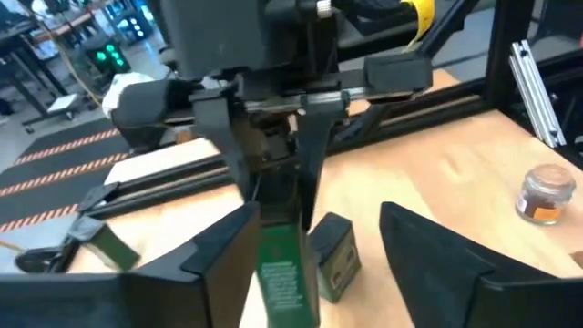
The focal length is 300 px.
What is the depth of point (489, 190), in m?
0.365
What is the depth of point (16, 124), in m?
3.782
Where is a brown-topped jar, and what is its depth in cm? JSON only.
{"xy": [547, 190], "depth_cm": 29.0}
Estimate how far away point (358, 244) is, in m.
0.357
